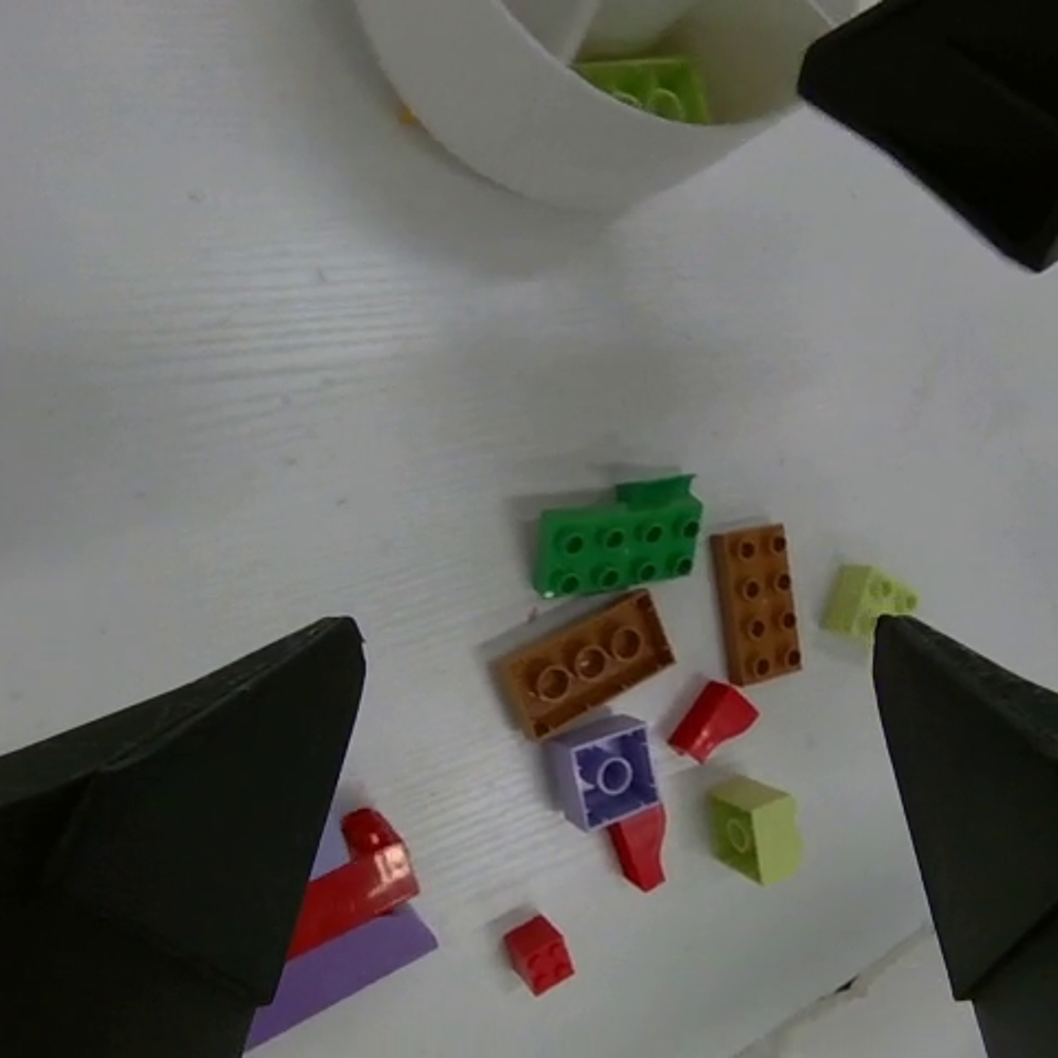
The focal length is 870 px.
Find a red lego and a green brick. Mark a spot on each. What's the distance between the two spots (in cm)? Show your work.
Red lego: at (538, 953), depth ≈ 30.0 cm
Green brick: at (750, 814), depth ≈ 33.1 cm
Offset across the image ≈ 8.7 cm
Depth offset = 33.1 - 30.0 = 3.1 cm
Straight-line distance = √(offset across the image² + depth offset²) = √(8.7² + 3.1²) = 9.2 cm
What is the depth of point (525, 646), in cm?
30.9
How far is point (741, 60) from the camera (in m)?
0.276
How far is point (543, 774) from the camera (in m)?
0.319
